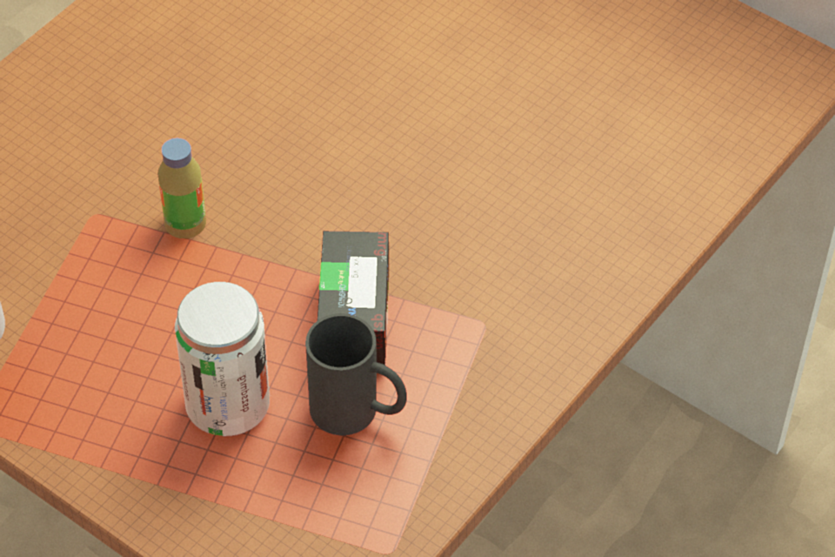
What's the depth to the spot at pixel (361,249)? -> 2.13 meters
What's the depth to the jar seen at (223,359)? -> 1.97 meters
What's the depth to the mug seen at (349,387)? -> 2.01 meters
What's the depth to the box seen at (357,280)? -> 2.10 meters
What's the depth to the spot at pixel (525,520)? -> 2.94 meters
What's the depth to the bottle seen at (181,191)? -> 2.17 meters
